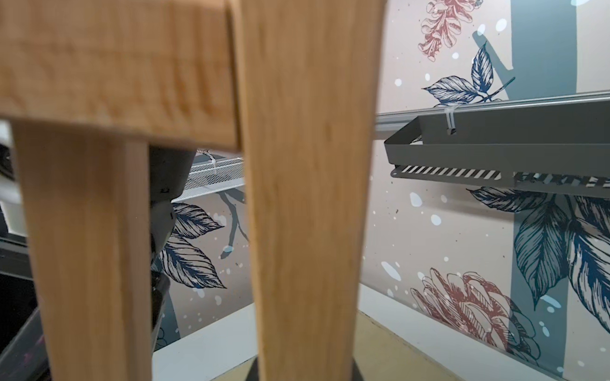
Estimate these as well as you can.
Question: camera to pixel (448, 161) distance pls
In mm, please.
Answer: 458 mm

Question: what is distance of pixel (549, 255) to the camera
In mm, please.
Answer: 527 mm

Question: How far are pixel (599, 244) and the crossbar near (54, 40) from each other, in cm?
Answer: 65.1 cm

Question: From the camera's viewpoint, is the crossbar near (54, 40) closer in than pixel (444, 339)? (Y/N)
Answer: Y

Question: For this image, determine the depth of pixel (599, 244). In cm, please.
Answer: 47.2 cm

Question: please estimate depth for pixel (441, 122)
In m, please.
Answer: 0.570 m

